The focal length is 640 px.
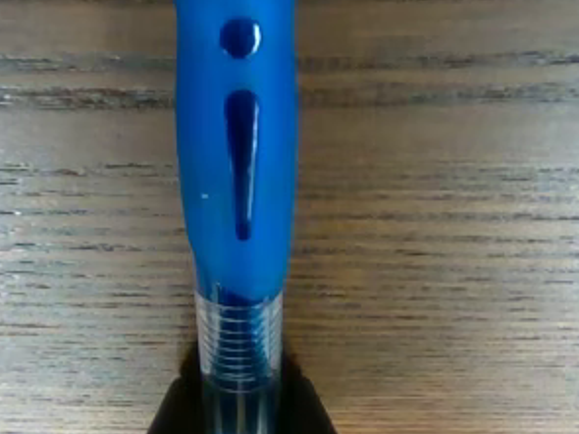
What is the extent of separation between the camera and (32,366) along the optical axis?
0.095m

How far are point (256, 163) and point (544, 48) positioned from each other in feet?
0.103

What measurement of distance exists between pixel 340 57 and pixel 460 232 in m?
0.028

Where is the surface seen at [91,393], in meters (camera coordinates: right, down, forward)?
(-0.031, 0.027, 0.099)

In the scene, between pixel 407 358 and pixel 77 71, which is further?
pixel 407 358

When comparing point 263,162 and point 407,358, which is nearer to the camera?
point 263,162

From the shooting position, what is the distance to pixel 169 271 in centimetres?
8.3

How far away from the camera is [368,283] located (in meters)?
0.085

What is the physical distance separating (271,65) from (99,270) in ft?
0.127

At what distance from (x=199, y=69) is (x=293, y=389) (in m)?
0.047

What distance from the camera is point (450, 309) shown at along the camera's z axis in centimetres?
8.8

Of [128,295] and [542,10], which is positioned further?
[128,295]

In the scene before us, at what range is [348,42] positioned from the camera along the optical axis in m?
0.064

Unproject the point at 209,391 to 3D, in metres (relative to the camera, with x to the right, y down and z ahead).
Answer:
(-0.011, 0.023, 0.083)

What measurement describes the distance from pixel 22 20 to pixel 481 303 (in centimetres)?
6.6

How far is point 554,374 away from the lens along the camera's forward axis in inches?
3.83

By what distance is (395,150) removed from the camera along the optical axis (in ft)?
0.238

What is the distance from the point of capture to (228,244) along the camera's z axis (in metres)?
0.070

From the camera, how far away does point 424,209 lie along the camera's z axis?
0.255ft

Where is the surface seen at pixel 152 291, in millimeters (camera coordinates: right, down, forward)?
(-19, 10, 85)

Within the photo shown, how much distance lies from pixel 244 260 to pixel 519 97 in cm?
3.4
